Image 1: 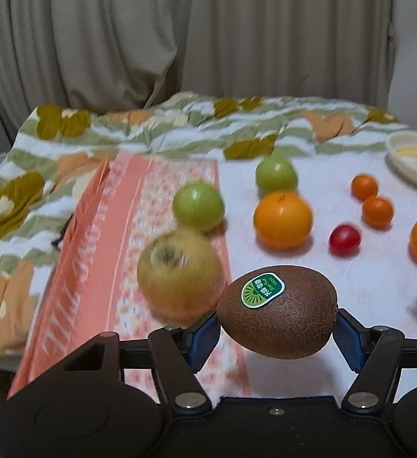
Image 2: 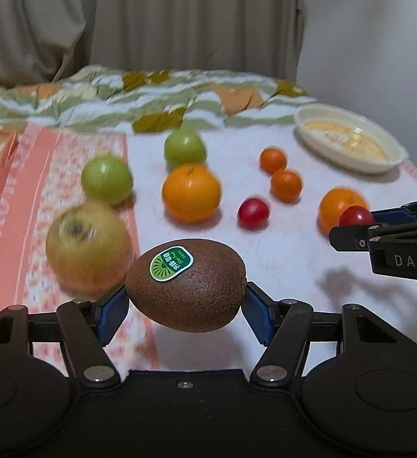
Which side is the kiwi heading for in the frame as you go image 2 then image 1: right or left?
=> right
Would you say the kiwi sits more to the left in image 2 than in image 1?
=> yes
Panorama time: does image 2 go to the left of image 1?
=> no
